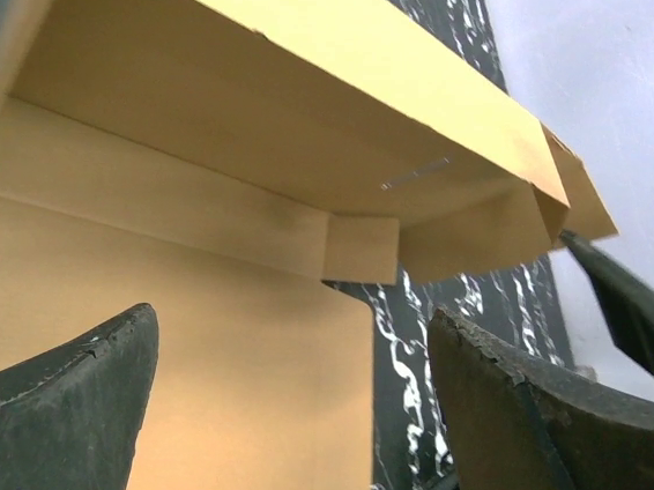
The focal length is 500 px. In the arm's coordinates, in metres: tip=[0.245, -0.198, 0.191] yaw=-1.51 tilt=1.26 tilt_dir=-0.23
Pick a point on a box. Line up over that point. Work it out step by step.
Box: pixel (233, 148)
Spot straight below the gripper: (81, 347)
Offset right in the picture ~ 0.054 m
Offset up in the picture ~ 0.116 m
Picture right, in the arm's axes = (cos(yaw), sin(yaw)) = (cos(-1.51), sin(-1.51)) = (0.061, -0.998)
Picture up, in the arm's axes = (-sin(yaw), cos(yaw)) = (0.998, 0.061)
Move = offset right * picture right + offset up * picture up = 0.054 * (0.061, -0.998) + 0.116 * (0.998, 0.061) = (0.119, -0.047) m
Target = tip + move = (0.245, -0.198) + (0.119, -0.047) = (0.364, -0.245) m
Distance to move = sqrt(0.119**2 + (-0.047)**2) = 0.128 m
Already lined up (within 0.02 m)? 0.128 >= 0.02, so no
